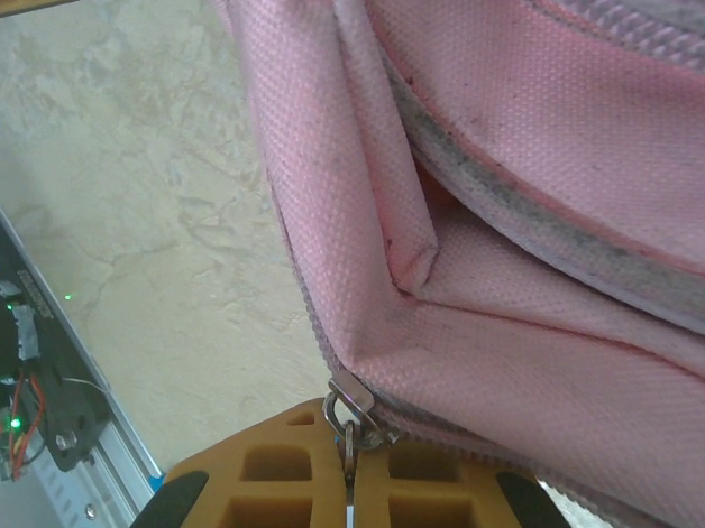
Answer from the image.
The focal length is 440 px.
### How far is pixel (148,212) from me, looking through this camera (centimeters)? Number only.
22.9

### Find the distance between pixel (80,366) and the camera. I need it in centimeters. Number only.
27.7

### Which is the closer of the two, pixel (83,415) or pixel (317,367)?
pixel (317,367)

### whats closer to the camera pixel (447,423) or pixel (140,367)
pixel (447,423)

